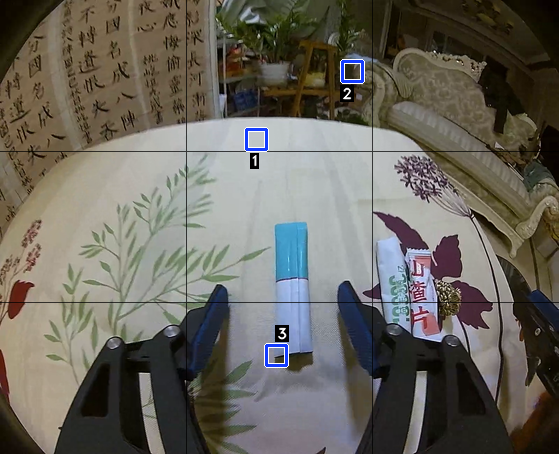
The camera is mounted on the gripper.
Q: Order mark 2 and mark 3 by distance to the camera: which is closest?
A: mark 3
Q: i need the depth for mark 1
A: 25.0 cm
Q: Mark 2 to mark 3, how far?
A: 135.9 cm
